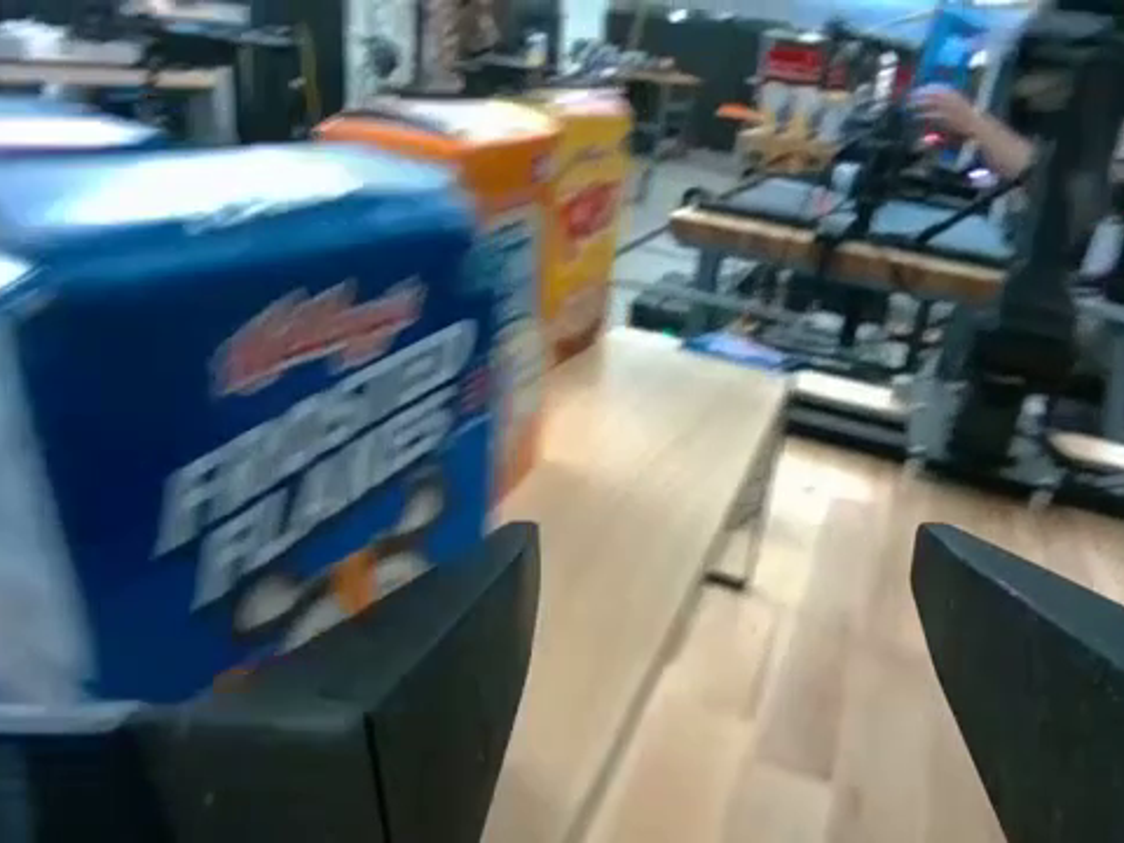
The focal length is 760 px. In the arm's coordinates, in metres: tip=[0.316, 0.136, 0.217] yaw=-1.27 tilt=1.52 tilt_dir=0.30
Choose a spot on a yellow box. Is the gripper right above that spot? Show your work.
Yellow box: at (593, 113)
Going straight down, the gripper lands: below the picture
Gap right in the picture ~ -0.053 m
Gap up in the picture ~ 0.284 m
Picture right, in the arm's axes = (cos(yaw), sin(yaw)) = (cos(-1.27), sin(-1.27)) = (0.296, -0.955)
Picture up, in the arm's axes = (-sin(yaw), cos(yaw)) = (0.955, 0.296)
Move = gap right * picture right + gap up * picture up = -0.053 * (0.296, -0.955) + 0.284 * (0.955, 0.296) = (0.256, 0.135) m
Goal = tip + move = (0.316, 0.136) + (0.256, 0.135) = (0.572, 0.271) m
Length of the move = sqrt(0.256**2 + 0.135**2) = 0.289 m
Lined up (within 0.02 m)? 0.289 >= 0.02, so no
